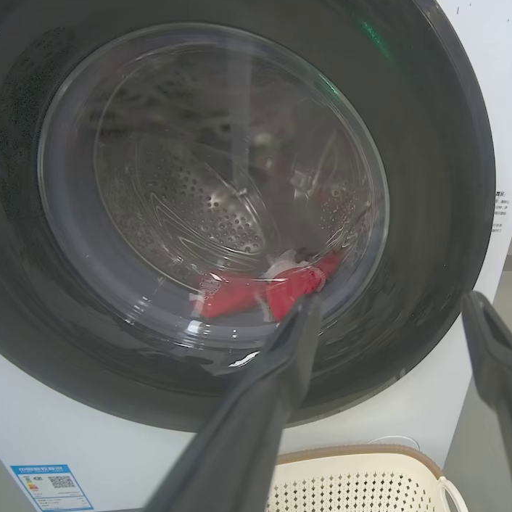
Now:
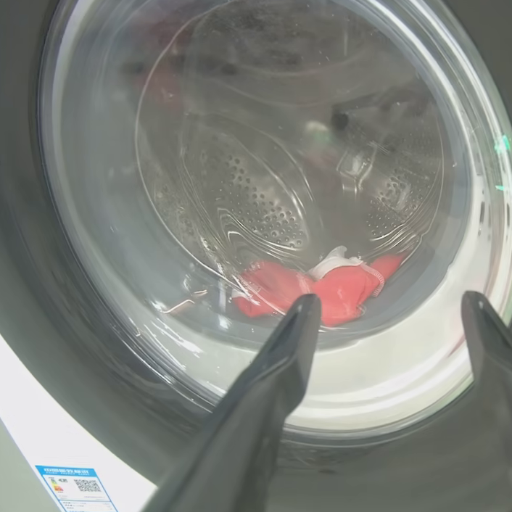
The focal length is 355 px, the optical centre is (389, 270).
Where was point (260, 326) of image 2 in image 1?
[219, 325]
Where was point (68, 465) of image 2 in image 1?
[42, 463]
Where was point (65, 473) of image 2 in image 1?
[39, 471]
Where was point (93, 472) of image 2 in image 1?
[66, 468]
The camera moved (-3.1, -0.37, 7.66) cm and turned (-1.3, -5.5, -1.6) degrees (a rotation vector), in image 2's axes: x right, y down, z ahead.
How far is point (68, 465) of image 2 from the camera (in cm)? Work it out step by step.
Match in image 1: (42, 463)
Lens distortion: too large to triangulate
Estimated depth ≈ 40.2 cm
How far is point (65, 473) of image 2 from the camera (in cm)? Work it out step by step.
Match in image 1: (39, 471)
Lens distortion: too large to triangulate
Estimated depth ≈ 40.9 cm
